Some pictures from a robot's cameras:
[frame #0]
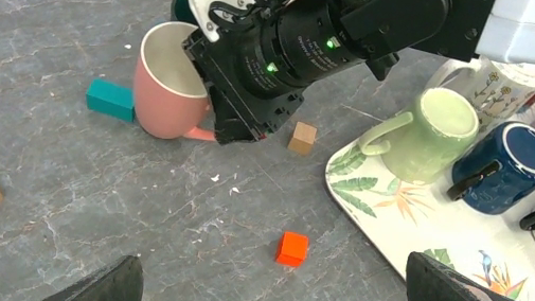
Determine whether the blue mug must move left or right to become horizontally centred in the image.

left

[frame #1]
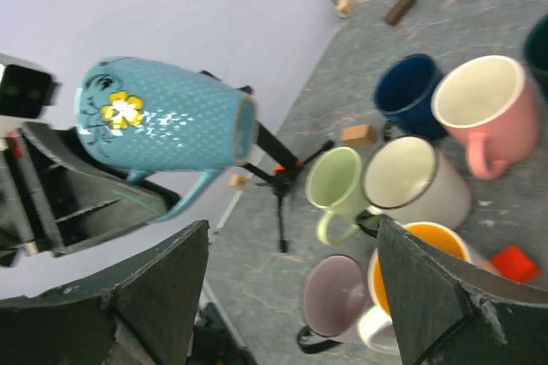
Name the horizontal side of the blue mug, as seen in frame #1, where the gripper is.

right

